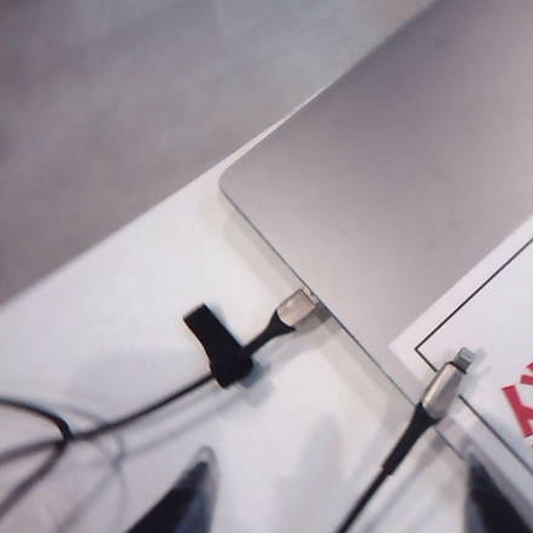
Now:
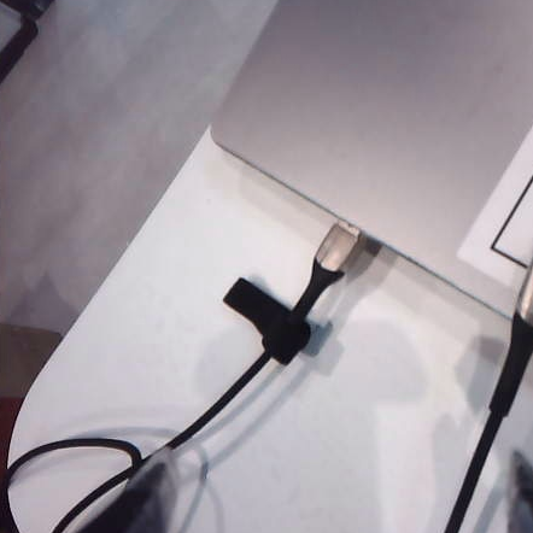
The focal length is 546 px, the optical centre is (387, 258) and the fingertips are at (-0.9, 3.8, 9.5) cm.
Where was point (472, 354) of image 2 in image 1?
[377, 422]
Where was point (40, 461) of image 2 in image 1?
out of view
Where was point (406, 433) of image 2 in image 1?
[309, 470]
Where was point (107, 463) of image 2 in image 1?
[27, 429]
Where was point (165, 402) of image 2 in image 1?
[99, 389]
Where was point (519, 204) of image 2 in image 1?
[441, 325]
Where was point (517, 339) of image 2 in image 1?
[415, 421]
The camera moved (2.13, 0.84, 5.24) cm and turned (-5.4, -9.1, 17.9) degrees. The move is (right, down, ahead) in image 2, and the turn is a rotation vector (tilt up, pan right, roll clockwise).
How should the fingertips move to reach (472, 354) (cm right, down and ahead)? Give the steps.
Same point in image 1: (377, 422)
Lens distortion: small
Without the rotation = (377, 422) rotated by (5.4, 9.1, -17.9) degrees = (505, 352)
Shift in x = 505 - 472 = 33 px
Pixels from centre = 505 - 387 = 118 px
Depth = (focal length * move right - pixels from centre * move ahead) / shift = (546 * 2.13 - 118 * 5.24) / 33 = (1162.98 - 618.32) / 33 = 544.66 / 33 = 16.5 cm
Right of the camera = (x - centre x) * depth / focal length = (472 - 387) * 16.5 / 546 = 2.6 cm
Down from the camera = (y - centre y) * depth / focal length = (354 - 258) * 16.5 / 546 = 2.9 cm
From the fingertips = (right, down, depth) - fingertips = (2.6, 2.9, 16.5) - (-0.9, 3.8, 9.5) = (3.5, -0.9, 7.0) cm
If I closed now, would that point be between the fingertips? no
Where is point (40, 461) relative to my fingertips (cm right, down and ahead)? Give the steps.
Same point in image 1: out of view, so can't triangulate
Depth by eye ≈ 26.1 cm
Right of the camera = (x - centre x) * depth / focal length = (40 - 387) * 26.1 / 546 = -16.6 cm
Down from the camera = (y - centre y) * depth / focal length = (461 - 258) * 26.1 / 546 = 9.7 cm
From the fingertips = (right, down, depth) - fingertips = (-16.6, 9.7, 26.1) - (-0.9, 3.8, 9.5) = (-15.7, 5.9, 16.6) cm
If I closed now, would that point be between the fingertips? no
